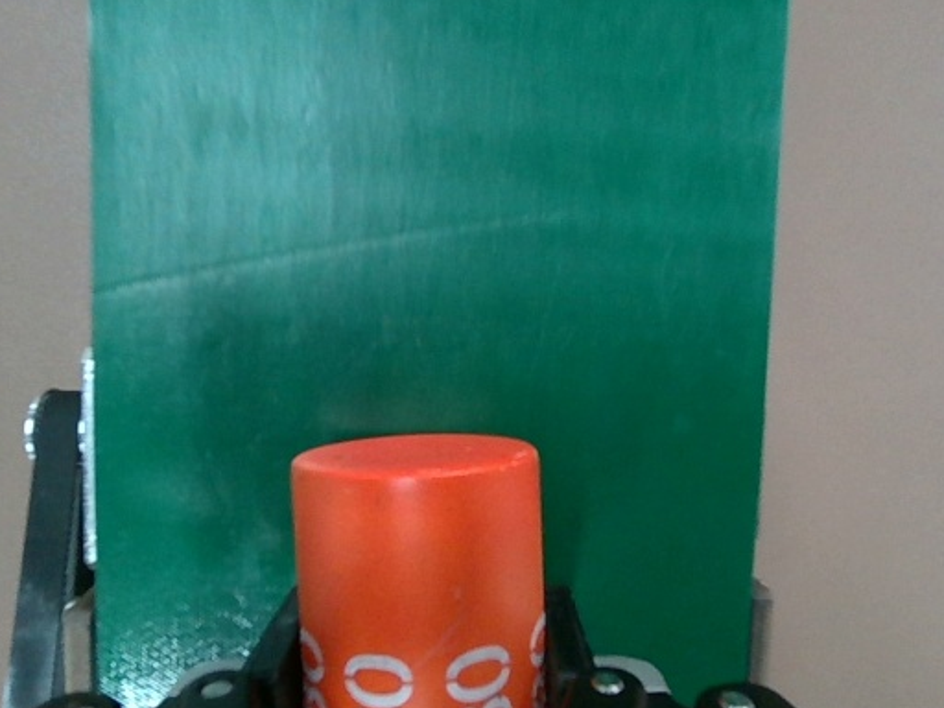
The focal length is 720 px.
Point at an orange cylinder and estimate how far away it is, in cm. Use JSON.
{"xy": [421, 524], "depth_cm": 11.6}
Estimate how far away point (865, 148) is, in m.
0.245
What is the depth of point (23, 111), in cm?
21.1
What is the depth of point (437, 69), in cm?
14.9
